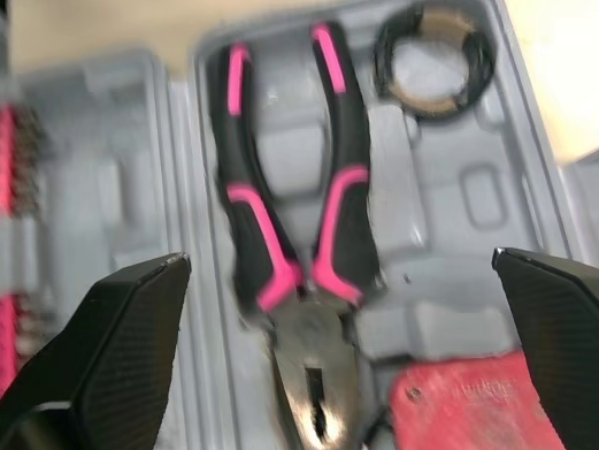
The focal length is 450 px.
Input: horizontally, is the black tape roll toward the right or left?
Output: right
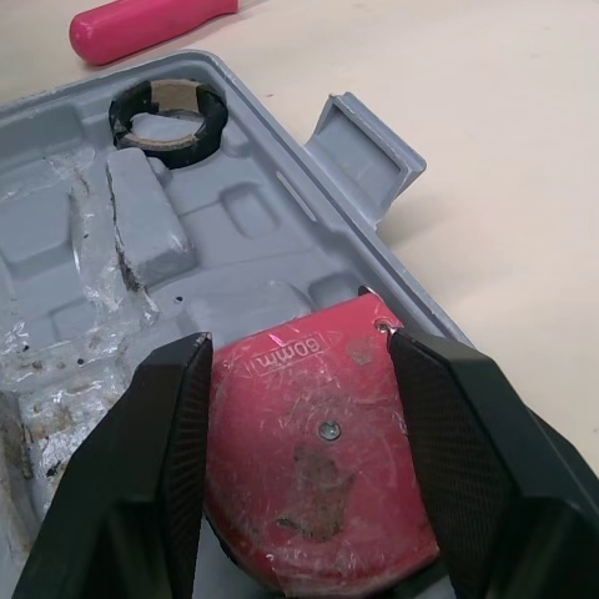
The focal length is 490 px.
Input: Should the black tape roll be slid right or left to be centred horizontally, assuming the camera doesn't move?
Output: right
